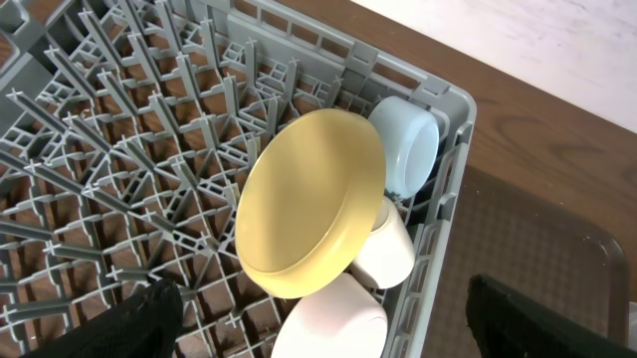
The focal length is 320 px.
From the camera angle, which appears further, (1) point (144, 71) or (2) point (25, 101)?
(1) point (144, 71)

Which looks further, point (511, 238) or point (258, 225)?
point (511, 238)

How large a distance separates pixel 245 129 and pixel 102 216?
0.614 feet

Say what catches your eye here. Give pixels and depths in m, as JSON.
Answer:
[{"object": "light-blue bowl", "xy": [410, 148], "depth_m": 0.318}, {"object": "white bowl", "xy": [333, 323], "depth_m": 0.256}, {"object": "white cup", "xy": [390, 252], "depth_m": 0.310}, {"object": "yellow plate", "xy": [314, 200], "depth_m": 0.260}]

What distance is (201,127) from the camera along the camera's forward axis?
37.0cm

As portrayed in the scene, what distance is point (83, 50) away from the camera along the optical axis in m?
0.40

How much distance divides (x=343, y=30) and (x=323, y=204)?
0.36 meters

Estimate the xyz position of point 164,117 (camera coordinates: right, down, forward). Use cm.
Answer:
(-16.8, -6.7, 34.7)

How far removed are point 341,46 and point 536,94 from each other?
0.38 metres

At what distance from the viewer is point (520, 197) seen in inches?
18.41

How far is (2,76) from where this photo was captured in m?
0.33

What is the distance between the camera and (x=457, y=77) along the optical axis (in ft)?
1.71

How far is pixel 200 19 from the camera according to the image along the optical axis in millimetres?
435

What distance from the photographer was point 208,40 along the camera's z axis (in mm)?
376

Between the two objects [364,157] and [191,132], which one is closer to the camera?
[364,157]

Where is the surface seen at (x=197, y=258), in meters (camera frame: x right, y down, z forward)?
(-0.136, 0.087, 0.356)

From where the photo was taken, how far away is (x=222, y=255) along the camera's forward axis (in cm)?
36.1

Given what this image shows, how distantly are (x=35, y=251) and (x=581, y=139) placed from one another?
77.5 centimetres
